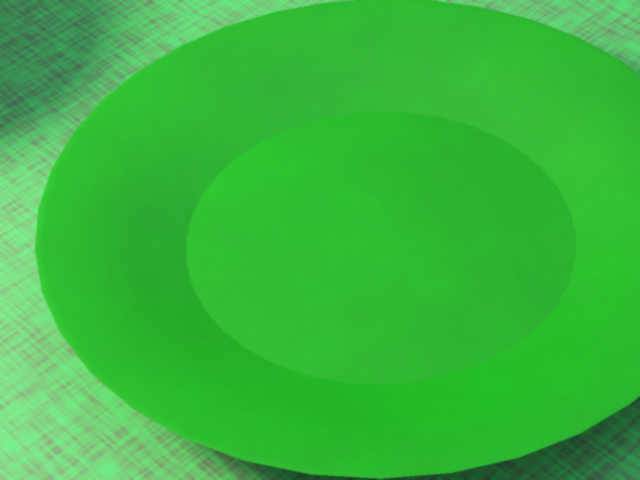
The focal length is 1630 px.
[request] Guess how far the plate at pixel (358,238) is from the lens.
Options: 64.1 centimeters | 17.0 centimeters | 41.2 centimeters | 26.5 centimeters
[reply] 64.1 centimeters
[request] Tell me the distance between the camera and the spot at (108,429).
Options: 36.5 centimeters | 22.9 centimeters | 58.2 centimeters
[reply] 58.2 centimeters
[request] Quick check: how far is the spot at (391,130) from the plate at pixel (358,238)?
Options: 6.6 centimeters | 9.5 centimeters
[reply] 6.6 centimeters
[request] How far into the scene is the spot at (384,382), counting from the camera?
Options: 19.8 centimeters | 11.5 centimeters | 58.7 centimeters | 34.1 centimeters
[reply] 58.7 centimeters
